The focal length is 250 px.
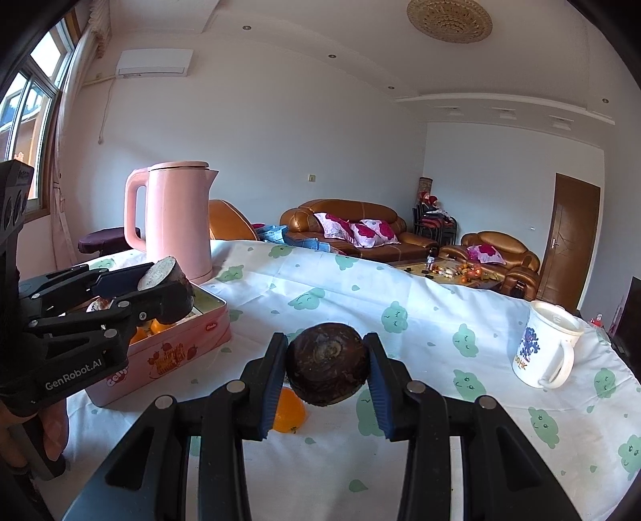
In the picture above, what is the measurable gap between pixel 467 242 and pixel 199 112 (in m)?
4.007

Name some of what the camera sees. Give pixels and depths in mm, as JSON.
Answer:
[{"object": "dark brown round tuber", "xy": [327, 364], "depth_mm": 98}, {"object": "pink rectangular tin box", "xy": [168, 353], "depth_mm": 206}, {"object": "cloth-covered counter", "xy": [441, 321], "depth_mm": 357}, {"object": "orange fruit", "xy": [289, 413], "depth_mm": 167}]

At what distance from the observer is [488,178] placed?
10.657 ft

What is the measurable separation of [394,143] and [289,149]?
79.97 inches

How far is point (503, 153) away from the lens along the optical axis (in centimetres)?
293.7

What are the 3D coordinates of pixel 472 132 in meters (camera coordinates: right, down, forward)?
(2.698, -2.599, 3.270)

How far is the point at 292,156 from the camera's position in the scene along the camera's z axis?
2.688 metres

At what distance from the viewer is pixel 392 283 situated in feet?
1.353

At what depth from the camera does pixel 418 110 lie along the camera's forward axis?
11.517ft

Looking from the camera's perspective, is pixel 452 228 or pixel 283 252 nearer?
pixel 283 252

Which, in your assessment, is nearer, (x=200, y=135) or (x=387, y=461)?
(x=387, y=461)

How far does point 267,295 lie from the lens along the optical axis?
0.419 meters

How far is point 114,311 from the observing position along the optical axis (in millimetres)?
91

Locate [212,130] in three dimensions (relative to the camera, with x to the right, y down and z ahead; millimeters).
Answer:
(-1143, -1500, 2033)

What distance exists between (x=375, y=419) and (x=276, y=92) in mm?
3134

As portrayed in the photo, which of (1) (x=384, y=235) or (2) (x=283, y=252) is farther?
(1) (x=384, y=235)

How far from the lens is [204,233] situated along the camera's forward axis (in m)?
0.425

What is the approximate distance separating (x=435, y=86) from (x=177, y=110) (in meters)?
3.457
